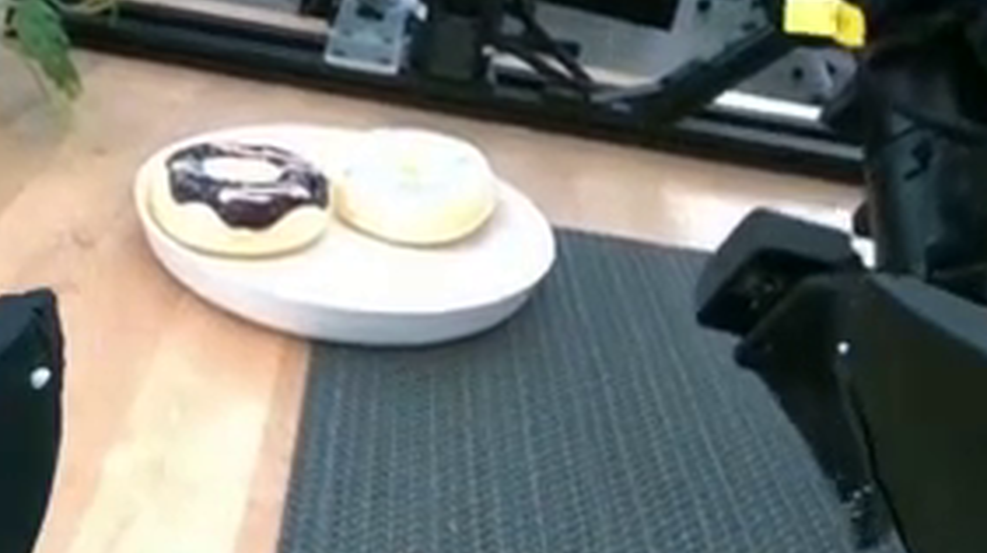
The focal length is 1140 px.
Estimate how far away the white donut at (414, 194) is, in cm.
54.0
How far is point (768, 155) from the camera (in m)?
0.744
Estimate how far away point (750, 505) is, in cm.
40.5
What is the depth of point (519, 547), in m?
0.365
